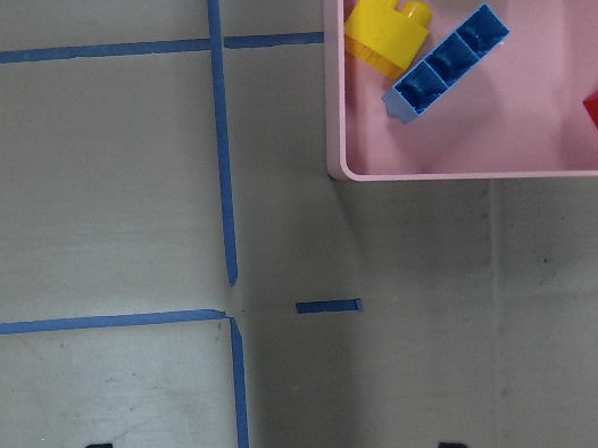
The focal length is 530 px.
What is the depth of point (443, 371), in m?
0.486
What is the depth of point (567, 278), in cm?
48.1
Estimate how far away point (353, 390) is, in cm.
48.7
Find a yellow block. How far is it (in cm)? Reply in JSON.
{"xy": [385, 35], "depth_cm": 43.1}
